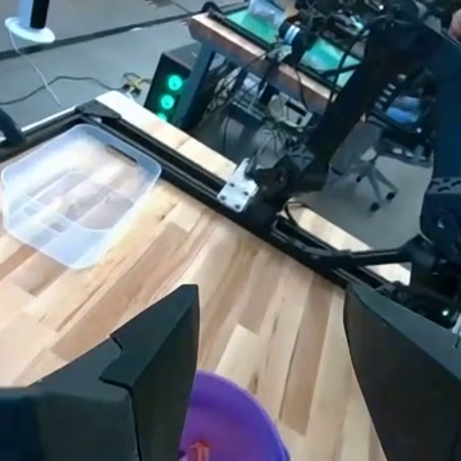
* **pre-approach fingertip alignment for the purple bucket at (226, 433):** Left: 2.4 centimetres, down: 25.6 centimetres.
